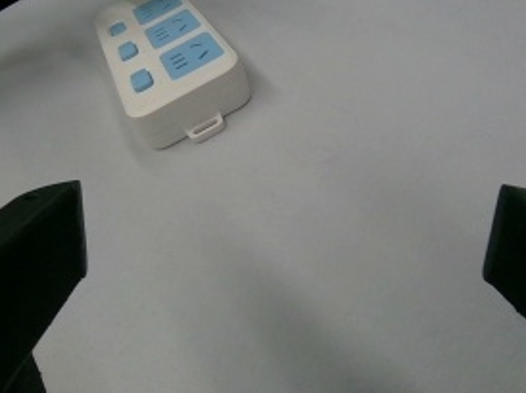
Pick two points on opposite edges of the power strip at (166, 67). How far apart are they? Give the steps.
Physical size ~ 6.8 cm
Opposite edges: (120, 95), (219, 36)
Size in pixels = sqrt((219 - 120)**2 + (95 - 36)**2) = 115 px
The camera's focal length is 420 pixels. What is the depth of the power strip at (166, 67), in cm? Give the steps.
Depth = focal length * physical size / size in pixels = 420 * 6.8 / 115 = 24.8 cm
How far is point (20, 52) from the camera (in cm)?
40.4
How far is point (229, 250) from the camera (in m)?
0.189
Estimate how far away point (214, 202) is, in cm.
20.9
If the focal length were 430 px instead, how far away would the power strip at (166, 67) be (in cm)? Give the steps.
Depth = focal length * physical size / size in pixels = 430 * 6.8 / 115 = 25.4 cm
